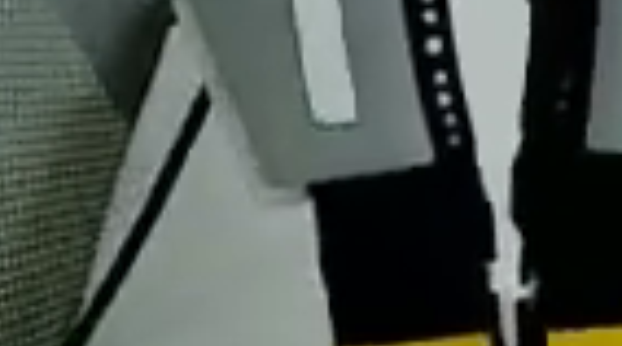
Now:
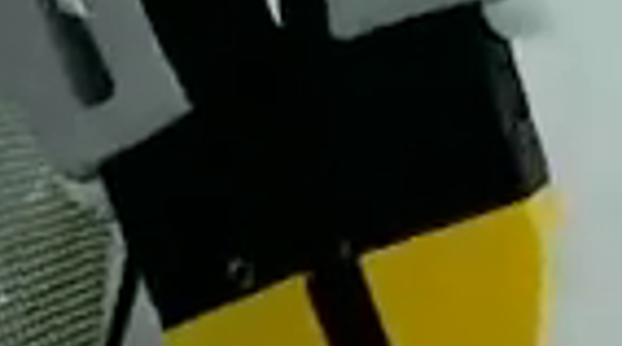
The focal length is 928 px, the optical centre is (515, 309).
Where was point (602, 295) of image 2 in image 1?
out of view
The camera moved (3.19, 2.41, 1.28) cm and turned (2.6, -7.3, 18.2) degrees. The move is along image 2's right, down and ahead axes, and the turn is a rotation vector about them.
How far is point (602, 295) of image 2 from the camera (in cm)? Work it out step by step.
In image 1: out of view, so can't triangulate
Depth ≈ 21.8 cm
